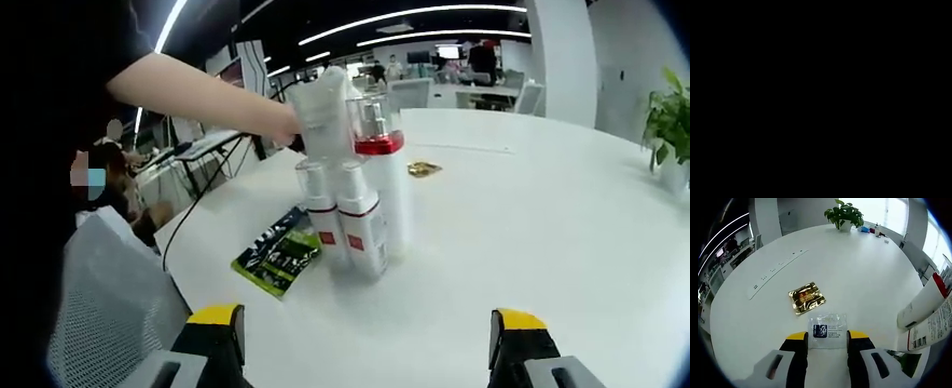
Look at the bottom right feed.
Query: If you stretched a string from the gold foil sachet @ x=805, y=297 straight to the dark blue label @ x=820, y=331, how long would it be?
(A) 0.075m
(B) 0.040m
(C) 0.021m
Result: A
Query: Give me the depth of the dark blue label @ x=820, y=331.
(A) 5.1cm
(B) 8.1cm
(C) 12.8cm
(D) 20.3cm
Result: C
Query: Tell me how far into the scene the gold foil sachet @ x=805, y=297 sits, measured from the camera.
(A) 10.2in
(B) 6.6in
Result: B
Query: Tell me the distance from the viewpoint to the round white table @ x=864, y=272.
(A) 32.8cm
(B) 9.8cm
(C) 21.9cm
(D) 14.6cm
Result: C
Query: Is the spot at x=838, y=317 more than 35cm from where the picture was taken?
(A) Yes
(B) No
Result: B
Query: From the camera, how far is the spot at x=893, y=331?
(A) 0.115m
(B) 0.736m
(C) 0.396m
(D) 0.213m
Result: A
